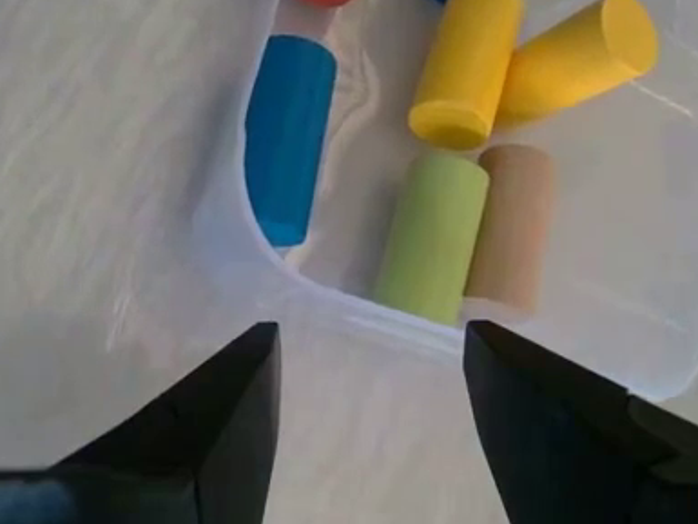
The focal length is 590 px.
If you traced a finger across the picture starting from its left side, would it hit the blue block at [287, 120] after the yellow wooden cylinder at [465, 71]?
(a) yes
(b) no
(b) no

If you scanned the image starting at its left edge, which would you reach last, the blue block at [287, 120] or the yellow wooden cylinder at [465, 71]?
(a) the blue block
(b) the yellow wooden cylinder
(b) the yellow wooden cylinder

